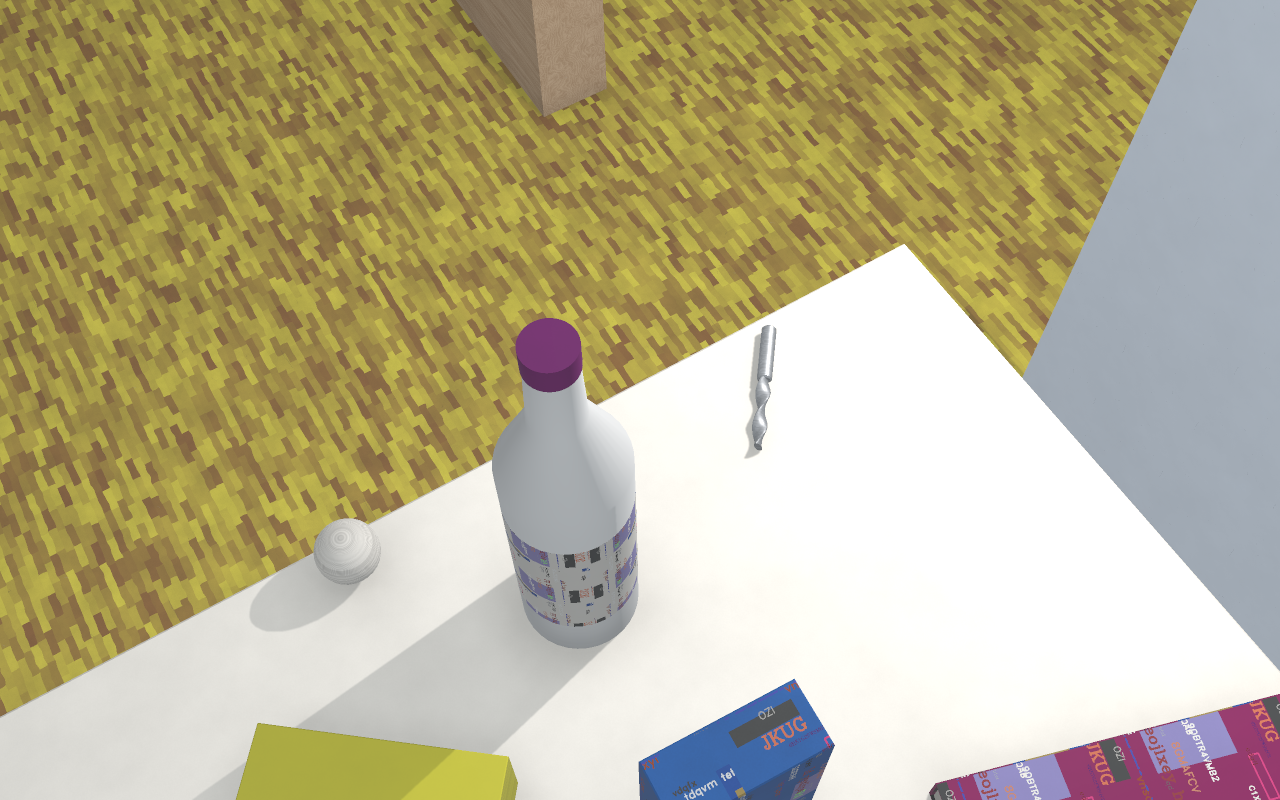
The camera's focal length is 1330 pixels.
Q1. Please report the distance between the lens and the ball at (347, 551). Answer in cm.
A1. Roughly 83.9 centimeters

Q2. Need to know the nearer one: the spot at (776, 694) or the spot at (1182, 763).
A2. The spot at (776, 694)

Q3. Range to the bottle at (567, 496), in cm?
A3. Roughly 67.5 centimeters

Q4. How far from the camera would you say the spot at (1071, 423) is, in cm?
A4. Roughly 140.4 centimeters

